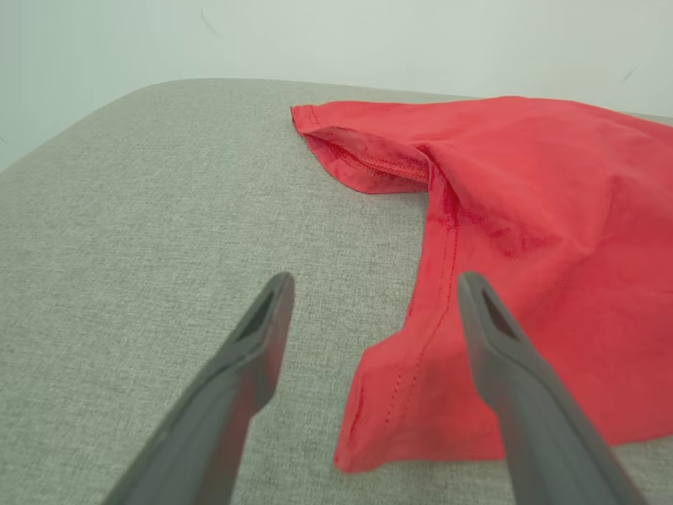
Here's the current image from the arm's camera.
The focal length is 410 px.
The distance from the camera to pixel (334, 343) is 17.8 cm.
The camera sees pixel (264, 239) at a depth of 22.6 cm.
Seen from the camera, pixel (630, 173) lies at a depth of 20.5 cm.
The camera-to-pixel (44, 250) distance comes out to 23.2 cm.
